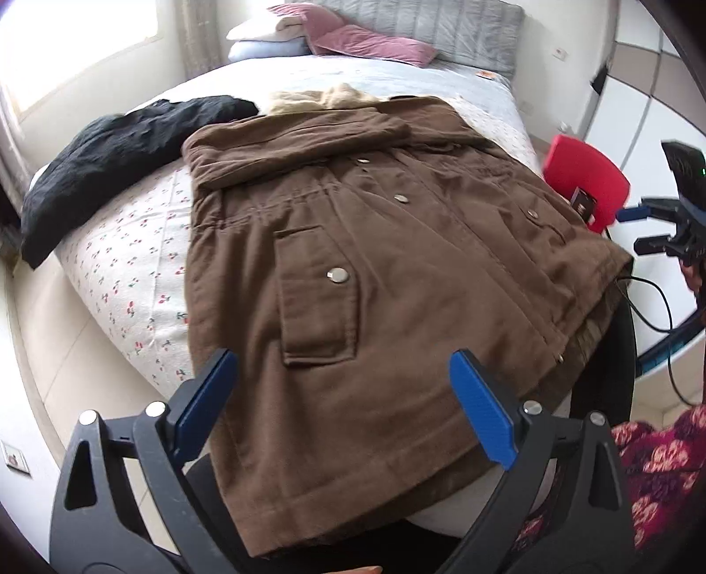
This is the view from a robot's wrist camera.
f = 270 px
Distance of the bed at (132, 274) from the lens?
238 millimetres
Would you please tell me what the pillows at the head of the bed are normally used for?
Resting the head while sleeping.
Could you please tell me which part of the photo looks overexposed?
The window at the upper left looks washed out by bright light.
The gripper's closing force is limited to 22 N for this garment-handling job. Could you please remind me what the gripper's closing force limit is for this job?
The gripper's closing force is limited to 22 N.
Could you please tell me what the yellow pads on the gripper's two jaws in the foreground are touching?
The pads on those gripper jaws are actually blue, not yellow, and they are in front of the garment.
